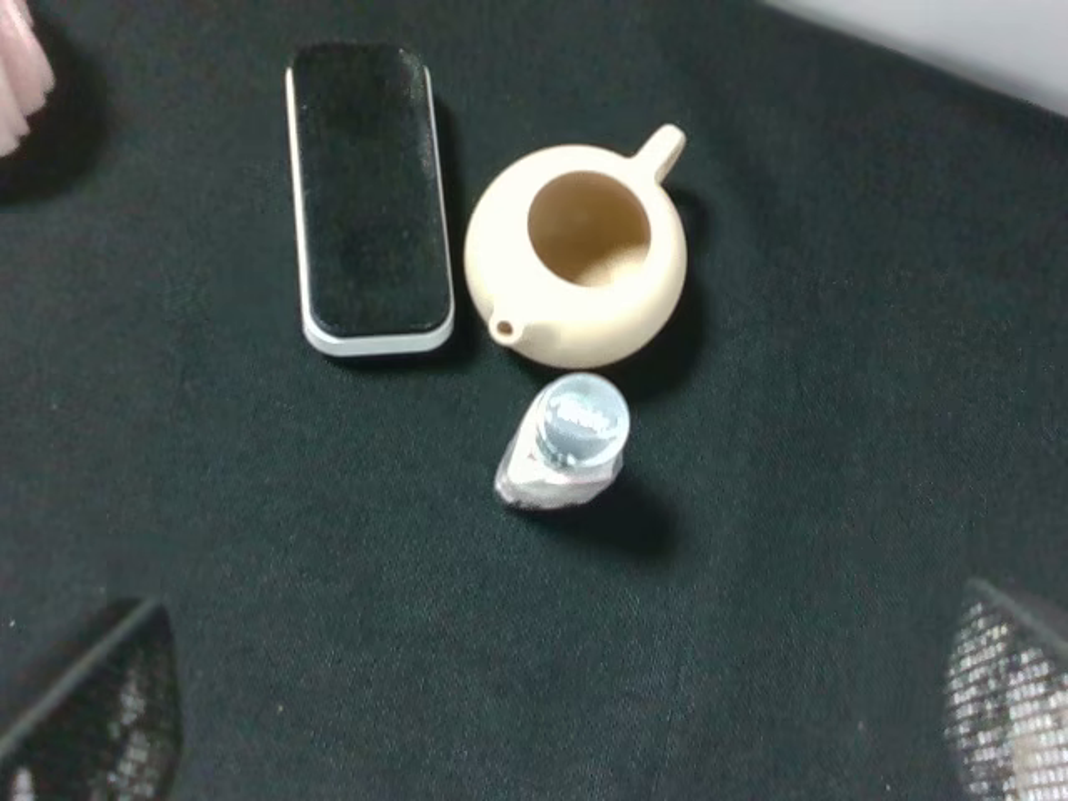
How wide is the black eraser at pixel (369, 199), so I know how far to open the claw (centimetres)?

Roughly 5.9 cm.

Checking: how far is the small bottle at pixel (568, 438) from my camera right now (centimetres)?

Its depth is about 33.6 cm.

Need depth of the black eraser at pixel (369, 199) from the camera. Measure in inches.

I'd say 16.0 in.

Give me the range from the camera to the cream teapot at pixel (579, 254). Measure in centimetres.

Estimated at 40.4 cm.

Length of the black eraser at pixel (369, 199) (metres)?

I'd say 0.132 m.

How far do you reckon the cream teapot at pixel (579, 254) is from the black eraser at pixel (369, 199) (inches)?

Roughly 3.4 in.

